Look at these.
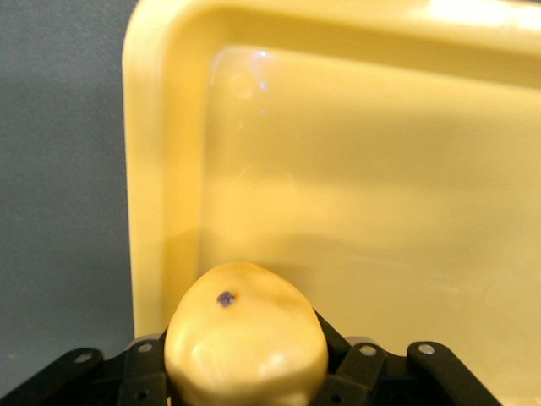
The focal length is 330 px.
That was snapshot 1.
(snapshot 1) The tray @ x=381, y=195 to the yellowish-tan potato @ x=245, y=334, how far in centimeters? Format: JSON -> {"value_cm": 9.7}
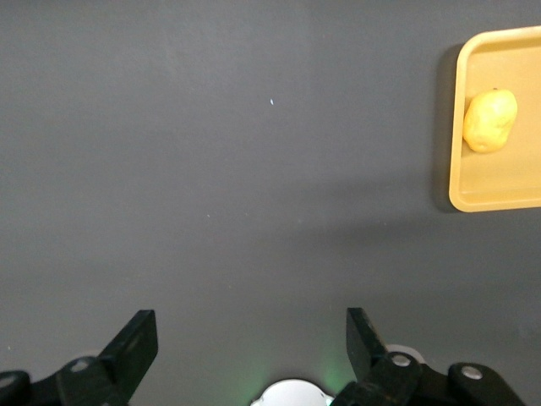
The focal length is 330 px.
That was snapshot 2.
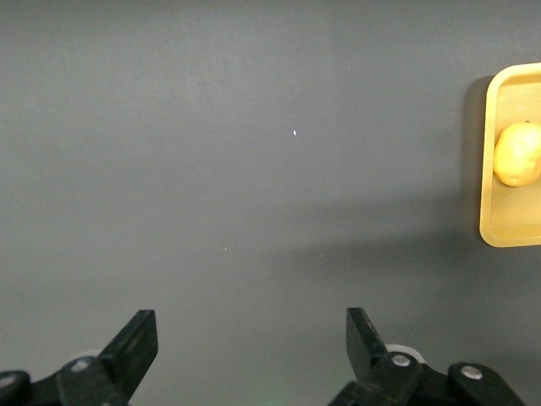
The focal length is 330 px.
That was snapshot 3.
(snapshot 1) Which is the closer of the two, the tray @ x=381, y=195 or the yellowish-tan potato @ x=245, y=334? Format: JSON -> {"value": "yellowish-tan potato"}
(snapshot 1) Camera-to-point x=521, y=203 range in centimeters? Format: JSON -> {"value_cm": 16.6}
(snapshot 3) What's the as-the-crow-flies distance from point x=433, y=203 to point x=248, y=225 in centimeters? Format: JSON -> {"value_cm": 29.5}
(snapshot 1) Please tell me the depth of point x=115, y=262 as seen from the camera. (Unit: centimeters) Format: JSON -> {"value_cm": 17.4}
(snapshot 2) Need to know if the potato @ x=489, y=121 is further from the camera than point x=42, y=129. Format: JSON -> {"value": false}
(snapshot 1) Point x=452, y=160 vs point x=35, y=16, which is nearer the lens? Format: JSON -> {"value": "point x=35, y=16"}
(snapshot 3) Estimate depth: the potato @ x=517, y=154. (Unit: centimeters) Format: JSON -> {"value_cm": 44.9}
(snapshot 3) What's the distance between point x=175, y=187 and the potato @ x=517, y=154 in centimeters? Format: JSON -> {"value_cm": 50.0}
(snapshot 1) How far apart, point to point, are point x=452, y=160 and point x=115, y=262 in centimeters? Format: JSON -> {"value_cm": 17.9}
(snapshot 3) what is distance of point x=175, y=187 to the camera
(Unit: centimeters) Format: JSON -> {"value_cm": 52.0}
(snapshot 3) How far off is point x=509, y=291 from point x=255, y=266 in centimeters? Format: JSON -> {"value_cm": 42.7}
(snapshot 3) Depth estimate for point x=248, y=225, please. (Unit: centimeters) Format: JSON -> {"value_cm": 53.0}
